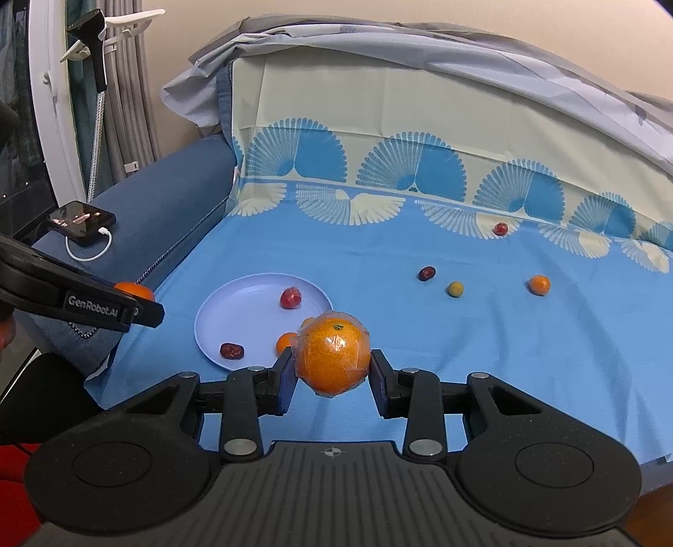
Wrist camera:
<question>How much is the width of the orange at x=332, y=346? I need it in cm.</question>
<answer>Close to 3.2 cm.</answer>
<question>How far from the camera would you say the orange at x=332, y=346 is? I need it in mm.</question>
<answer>The orange at x=332, y=346 sits about 127 mm away.</answer>
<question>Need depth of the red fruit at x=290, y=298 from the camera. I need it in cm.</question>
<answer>It's roughly 46.1 cm from the lens.</answer>
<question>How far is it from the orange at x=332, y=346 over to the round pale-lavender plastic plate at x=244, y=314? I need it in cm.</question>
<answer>It's about 35.7 cm.</answer>
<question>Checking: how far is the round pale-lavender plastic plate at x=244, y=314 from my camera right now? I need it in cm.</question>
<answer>That's 45.6 cm.</answer>
